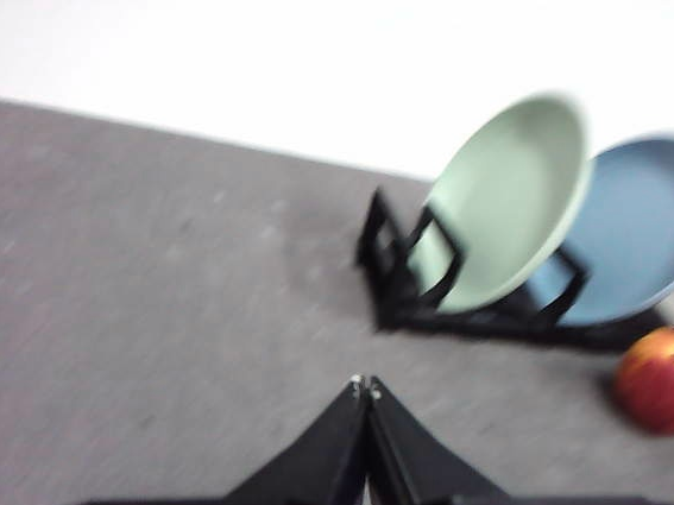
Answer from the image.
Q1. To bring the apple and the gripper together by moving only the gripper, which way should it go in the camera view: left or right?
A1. right

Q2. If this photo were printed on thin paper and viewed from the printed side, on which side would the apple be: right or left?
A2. right

